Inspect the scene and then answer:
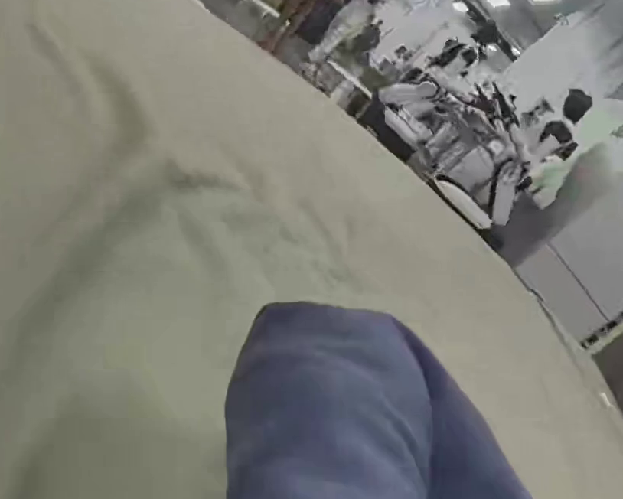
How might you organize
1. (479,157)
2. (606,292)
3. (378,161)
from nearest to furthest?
(378,161)
(606,292)
(479,157)

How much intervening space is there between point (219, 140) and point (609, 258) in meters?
3.498

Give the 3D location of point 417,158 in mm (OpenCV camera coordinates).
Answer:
(991, -912, 4130)

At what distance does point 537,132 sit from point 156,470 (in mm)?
3168

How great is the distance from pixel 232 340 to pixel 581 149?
4.017 meters

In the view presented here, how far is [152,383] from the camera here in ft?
0.542

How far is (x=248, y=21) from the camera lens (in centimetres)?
257.4

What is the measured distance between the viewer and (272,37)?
168.0 centimetres

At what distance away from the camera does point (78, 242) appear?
19.3cm

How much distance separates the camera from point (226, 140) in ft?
1.330

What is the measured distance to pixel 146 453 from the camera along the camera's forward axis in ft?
0.458

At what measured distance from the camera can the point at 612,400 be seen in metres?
1.011

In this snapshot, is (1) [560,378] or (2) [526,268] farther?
(2) [526,268]

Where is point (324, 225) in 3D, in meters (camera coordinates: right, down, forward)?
(0.011, -0.023, 0.405)

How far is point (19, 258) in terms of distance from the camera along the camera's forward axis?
163 millimetres

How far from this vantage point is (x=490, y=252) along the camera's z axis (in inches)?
41.59

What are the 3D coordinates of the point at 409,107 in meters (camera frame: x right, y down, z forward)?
(0.844, -1.311, 3.808)

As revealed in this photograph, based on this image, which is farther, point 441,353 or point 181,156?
point 441,353

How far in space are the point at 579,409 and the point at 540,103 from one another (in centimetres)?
564.9

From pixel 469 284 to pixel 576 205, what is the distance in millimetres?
3019

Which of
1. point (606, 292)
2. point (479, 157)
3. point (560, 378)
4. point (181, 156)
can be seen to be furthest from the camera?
point (479, 157)

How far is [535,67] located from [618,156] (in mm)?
2736

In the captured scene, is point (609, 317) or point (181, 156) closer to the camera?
point (181, 156)
